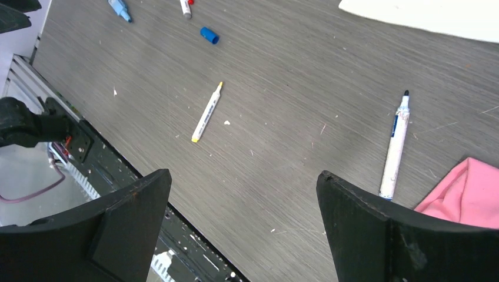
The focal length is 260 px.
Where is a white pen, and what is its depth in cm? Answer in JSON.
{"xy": [215, 96], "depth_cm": 42.0}
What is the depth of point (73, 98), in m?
0.596
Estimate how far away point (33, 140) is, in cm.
51.6
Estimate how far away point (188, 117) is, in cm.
45.4
